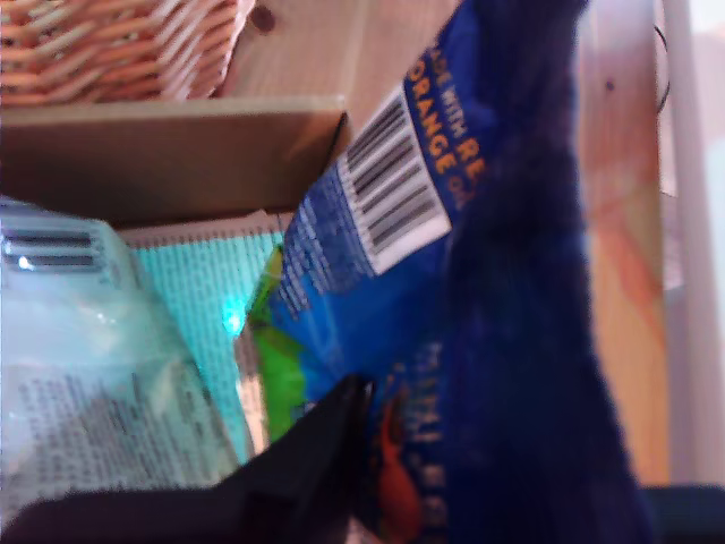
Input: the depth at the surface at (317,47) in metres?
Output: 0.235 m from the camera.
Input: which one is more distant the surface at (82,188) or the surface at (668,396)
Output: It's the surface at (668,396).
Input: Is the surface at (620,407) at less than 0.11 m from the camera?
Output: No
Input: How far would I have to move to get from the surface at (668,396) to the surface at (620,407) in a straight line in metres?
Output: That's roughly 0.029 m.
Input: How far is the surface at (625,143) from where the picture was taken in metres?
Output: The depth is 0.277 m.
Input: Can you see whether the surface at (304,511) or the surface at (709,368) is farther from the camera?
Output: It's the surface at (709,368).
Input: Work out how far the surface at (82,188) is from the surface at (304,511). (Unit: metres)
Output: approx 0.131 m
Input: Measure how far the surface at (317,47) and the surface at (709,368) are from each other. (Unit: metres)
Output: approx 0.240 m
